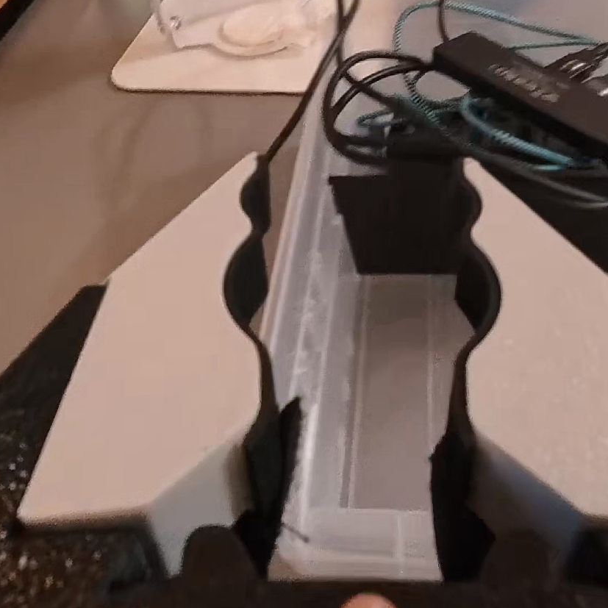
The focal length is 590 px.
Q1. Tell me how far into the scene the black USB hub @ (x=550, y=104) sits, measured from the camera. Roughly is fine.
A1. Roughly 10 inches.

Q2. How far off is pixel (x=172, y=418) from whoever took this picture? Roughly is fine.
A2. Roughly 3 inches.

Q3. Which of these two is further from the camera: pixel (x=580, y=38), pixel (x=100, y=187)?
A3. Pixel (x=100, y=187).

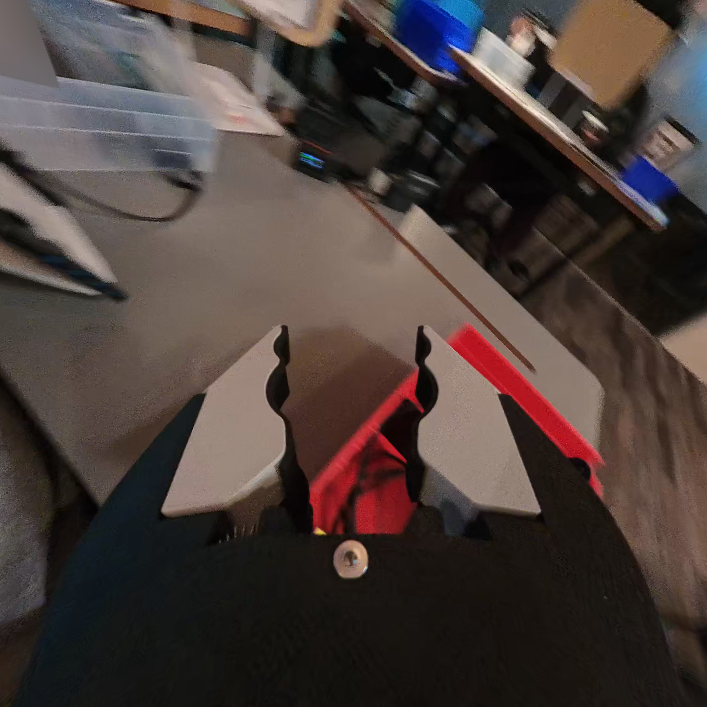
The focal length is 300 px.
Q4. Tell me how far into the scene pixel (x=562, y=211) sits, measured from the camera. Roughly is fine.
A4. Roughly 121 inches.

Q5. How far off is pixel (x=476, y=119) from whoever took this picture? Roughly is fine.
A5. Roughly 58 inches.

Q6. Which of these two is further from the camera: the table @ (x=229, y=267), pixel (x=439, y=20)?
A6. Pixel (x=439, y=20).

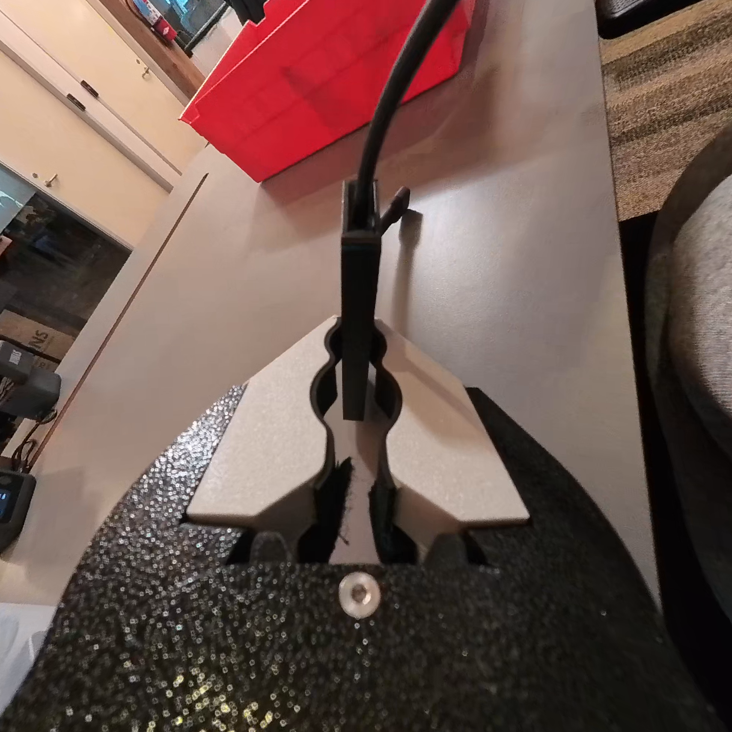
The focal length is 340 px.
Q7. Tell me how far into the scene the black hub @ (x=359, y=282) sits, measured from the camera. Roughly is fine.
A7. Roughly 4 inches.

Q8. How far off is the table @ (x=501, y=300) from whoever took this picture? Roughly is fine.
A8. Roughly 7 inches.

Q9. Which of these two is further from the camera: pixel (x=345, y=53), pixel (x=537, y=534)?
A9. Pixel (x=345, y=53).

